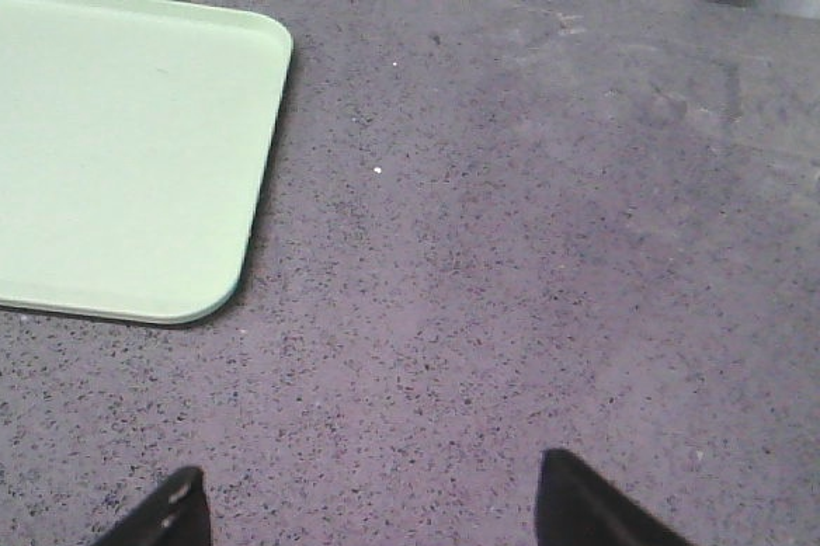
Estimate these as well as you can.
Q: does the tool need to go right to center on the tray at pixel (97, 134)
Return JSON.
A: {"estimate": false}
Q: how far up or down should you move the gripper, in its own frame, to line up on the tray? Report lengths in cm. A rough figure will do. Return JSON. Positive means up.
A: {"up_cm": 3}
Q: depth from camera for the tray
Report lengths in cm. A rough figure will do. Return JSON.
A: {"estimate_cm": 42}
